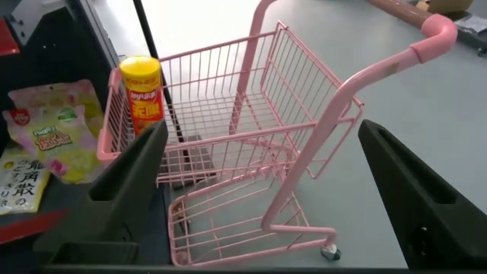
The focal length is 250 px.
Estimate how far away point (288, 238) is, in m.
1.019
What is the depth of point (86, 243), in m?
0.061
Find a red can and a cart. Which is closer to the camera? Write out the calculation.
Red can: at (143, 90), depth ≈ 45.9 cm
Cart: at (358, 84), depth ≈ 38.2 cm
Comparison: 38.2 < 45.9
Closer: cart
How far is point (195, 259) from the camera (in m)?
0.933
